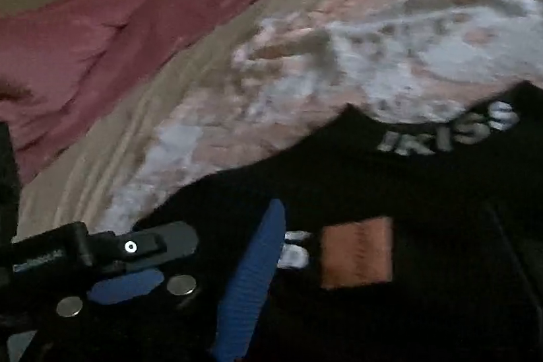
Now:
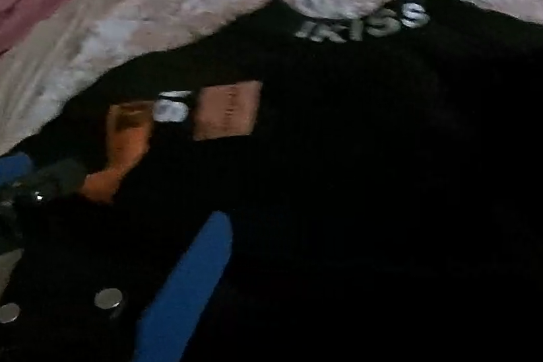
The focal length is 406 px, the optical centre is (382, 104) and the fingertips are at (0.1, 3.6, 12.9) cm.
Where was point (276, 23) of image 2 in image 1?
[355, 136]
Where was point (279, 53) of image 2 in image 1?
[368, 170]
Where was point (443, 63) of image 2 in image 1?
out of view
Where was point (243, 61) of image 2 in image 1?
[328, 183]
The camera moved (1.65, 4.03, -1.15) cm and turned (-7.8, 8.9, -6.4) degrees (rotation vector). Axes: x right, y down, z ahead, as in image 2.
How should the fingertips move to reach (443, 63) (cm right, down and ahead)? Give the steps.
Match in image 1: out of view, so can't triangulate
Depth ~ 24.5 cm
Right of the camera = (x - centre x) * depth / focal length = (443 - 382) * 24.5 / 406 = 3.7 cm
Down from the camera = (y - centre y) * depth / focal length = (63 - 104) * 24.5 / 406 = -2.5 cm
Offset = (right, down, depth) - fingertips = (3.7, -2.5, 24.5) - (0.1, 3.6, 12.9) = (3.6, -6.1, 11.6) cm
Would closing now pinch that exact spot? no
